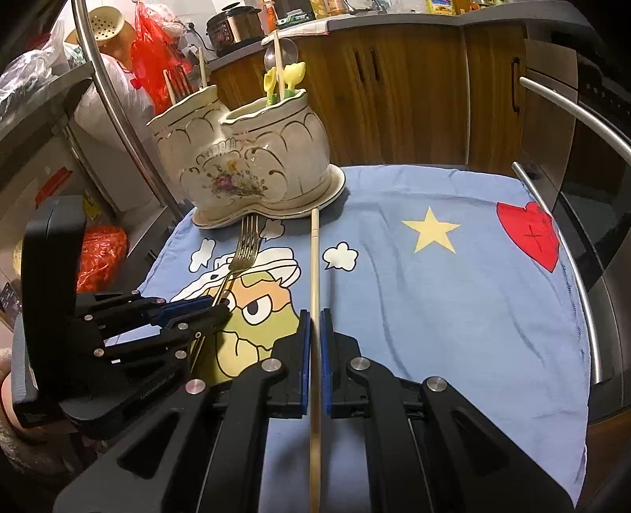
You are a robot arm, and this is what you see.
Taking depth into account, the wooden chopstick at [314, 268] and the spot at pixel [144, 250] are 479 mm apart.
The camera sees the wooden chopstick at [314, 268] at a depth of 151 mm.
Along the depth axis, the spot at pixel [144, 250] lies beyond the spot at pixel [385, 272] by 273 mm.
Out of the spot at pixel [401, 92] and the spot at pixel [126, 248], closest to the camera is the spot at pixel [126, 248].
